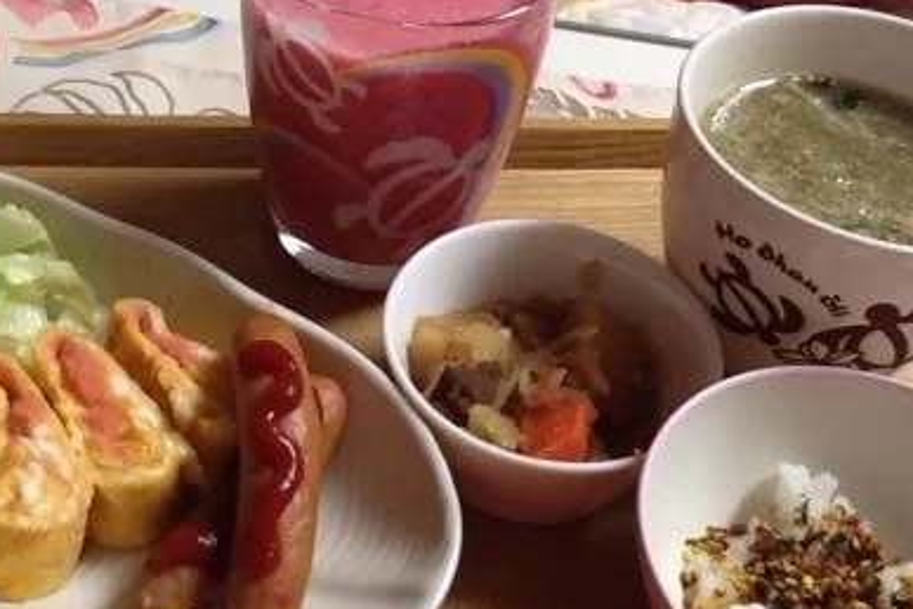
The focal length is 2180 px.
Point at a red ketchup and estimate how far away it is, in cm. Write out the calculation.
Location: (270, 454)
Opposite edges: (263, 574), (274, 343)
Size in pixels = √((274 - 263)² + (574 - 343)²) = 231 px
Physical size ≈ 6.1 cm
Distance from the camera = focal length · physical size / size in pixels = 2180 · 6.1 / 231 = 57.6 cm
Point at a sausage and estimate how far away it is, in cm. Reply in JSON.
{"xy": [274, 480], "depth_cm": 57.1}
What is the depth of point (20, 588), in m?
0.573
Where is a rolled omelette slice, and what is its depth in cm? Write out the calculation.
Location: (20, 489)
Opposite edges: (12, 357), (22, 598)
Size in pixels = √((22 - 12)² + (598 - 357)²) = 241 px
Physical size ≈ 6.3 cm
Distance from the camera = focal length · physical size / size in pixels = 2180 · 6.3 / 241 = 57.0 cm
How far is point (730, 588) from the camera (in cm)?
58.6
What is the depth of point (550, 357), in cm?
64.2
